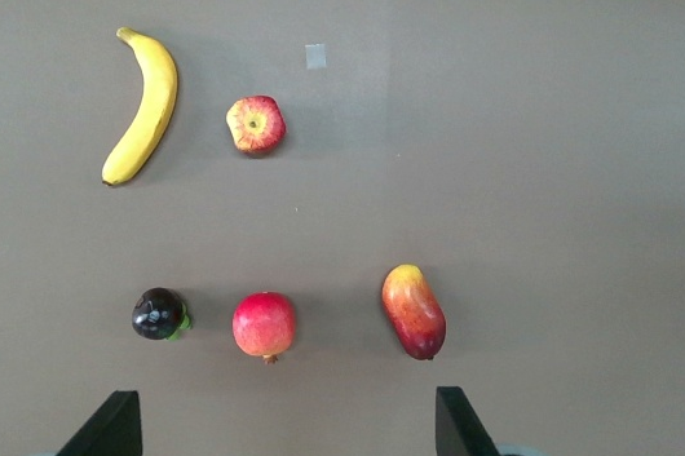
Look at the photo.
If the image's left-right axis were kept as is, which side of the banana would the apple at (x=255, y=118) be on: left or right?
right
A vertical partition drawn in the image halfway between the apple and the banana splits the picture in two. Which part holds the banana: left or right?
left
